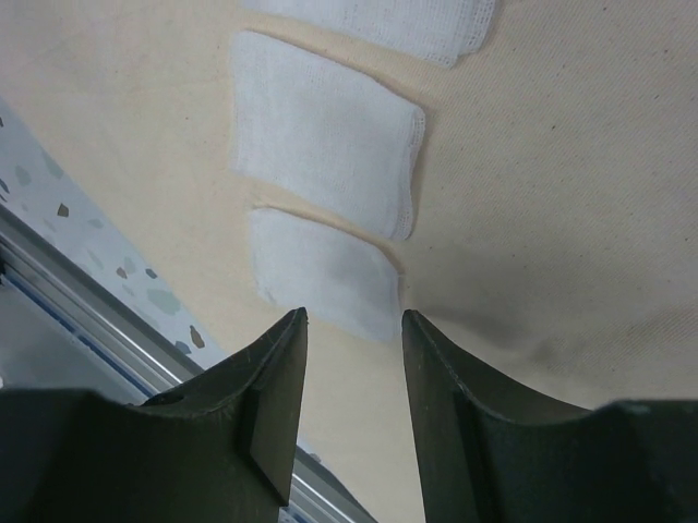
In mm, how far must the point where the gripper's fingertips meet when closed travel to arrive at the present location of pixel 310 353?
64

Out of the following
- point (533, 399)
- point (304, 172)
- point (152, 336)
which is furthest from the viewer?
point (152, 336)

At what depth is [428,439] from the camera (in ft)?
0.322

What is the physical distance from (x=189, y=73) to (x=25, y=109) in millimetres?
126

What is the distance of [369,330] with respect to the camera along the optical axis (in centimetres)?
17.6

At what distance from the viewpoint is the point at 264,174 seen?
0.515ft

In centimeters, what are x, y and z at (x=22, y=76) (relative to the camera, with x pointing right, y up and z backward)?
(-15.7, 9.0, -19.8)

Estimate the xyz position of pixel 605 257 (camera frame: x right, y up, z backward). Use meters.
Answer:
(0.066, 0.003, -0.113)

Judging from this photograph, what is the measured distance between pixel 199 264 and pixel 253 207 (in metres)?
0.060

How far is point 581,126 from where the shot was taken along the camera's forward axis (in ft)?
0.326

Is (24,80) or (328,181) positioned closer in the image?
(328,181)

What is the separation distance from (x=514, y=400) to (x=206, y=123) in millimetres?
140

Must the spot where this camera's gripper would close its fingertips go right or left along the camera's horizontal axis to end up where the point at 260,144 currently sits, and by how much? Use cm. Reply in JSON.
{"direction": "left", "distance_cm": 3.3}

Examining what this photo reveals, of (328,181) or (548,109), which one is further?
(328,181)

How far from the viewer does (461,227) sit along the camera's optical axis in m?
0.129

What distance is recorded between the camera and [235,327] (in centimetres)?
22.8

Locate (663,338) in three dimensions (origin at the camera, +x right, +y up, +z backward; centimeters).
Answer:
(8.4, -1.9, -11.7)

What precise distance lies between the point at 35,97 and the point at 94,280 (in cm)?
13.9

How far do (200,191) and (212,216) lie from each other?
0.012 meters

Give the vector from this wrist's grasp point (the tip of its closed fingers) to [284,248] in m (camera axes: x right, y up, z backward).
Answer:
(-0.028, 0.026, -0.024)

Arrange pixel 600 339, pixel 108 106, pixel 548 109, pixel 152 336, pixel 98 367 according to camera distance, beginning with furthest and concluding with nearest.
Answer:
pixel 98 367 > pixel 152 336 > pixel 108 106 > pixel 600 339 > pixel 548 109

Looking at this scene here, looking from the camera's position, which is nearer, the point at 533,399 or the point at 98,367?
the point at 533,399

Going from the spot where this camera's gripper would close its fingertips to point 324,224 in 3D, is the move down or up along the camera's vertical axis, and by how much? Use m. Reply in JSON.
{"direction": "up", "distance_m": 0.034}

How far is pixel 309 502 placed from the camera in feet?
1.034

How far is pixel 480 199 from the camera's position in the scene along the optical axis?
12.1 centimetres

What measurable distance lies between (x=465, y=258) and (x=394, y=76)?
0.058 meters

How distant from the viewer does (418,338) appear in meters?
0.117
